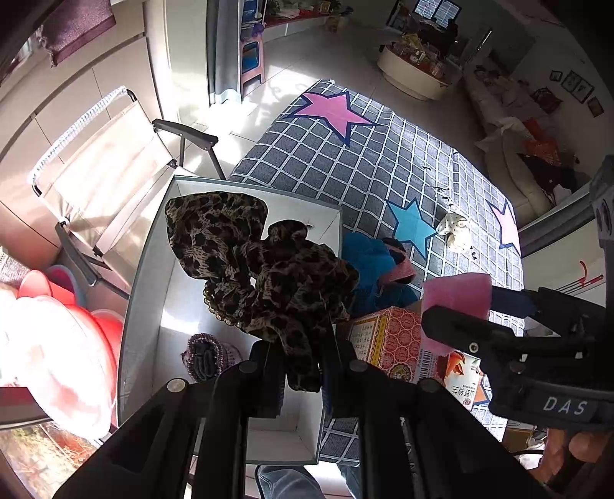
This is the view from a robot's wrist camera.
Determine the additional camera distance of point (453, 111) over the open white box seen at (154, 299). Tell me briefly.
By about 155.0 cm.

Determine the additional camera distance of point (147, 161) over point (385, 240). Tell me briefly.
By about 25.4 cm.

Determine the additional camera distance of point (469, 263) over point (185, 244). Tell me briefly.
By about 31.6 cm.

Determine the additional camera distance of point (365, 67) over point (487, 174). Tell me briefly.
By about 26.8 cm.

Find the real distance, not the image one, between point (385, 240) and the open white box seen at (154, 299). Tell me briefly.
My estimate is 32.0 cm.

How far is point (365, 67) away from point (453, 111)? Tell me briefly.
Close to 107.2 cm.

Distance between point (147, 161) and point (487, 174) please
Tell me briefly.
~236.8 cm

